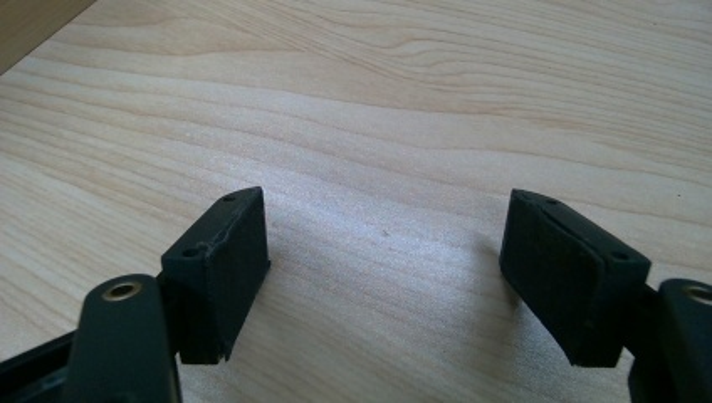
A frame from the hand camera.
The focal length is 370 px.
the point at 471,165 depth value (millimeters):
121
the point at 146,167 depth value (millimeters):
120
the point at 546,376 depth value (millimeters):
91
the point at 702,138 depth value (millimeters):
127
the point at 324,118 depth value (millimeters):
130
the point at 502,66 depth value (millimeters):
143
